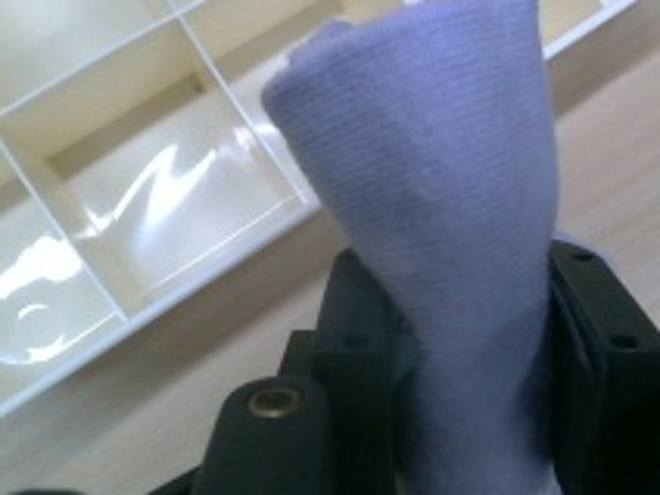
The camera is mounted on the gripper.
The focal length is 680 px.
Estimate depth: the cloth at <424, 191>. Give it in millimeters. around 76mm
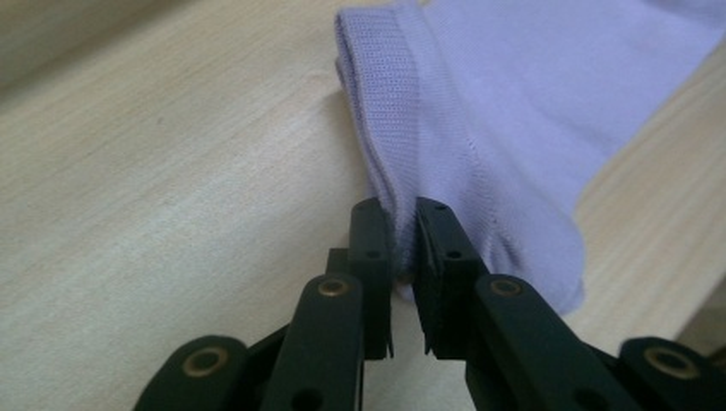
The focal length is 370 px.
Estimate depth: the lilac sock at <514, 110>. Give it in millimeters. around 133mm
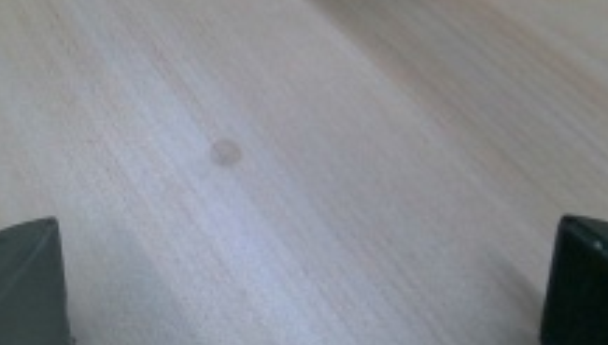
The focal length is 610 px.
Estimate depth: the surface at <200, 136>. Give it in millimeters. around 121mm
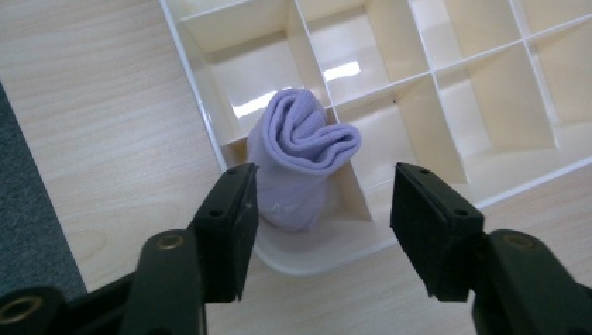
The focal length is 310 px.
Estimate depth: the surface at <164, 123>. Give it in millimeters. around 193mm
